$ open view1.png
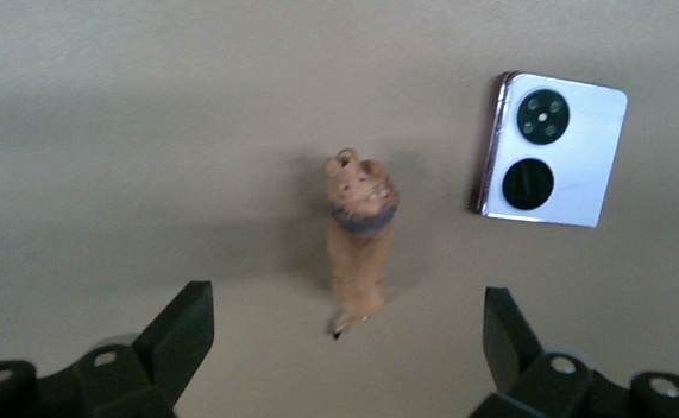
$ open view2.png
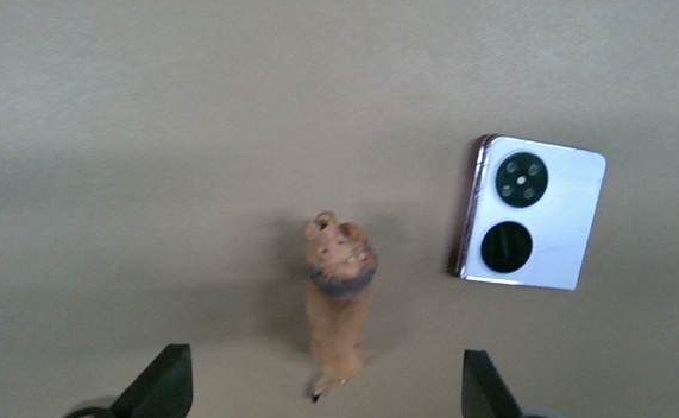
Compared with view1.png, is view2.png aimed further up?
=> Yes
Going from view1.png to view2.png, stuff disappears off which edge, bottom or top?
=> Bottom
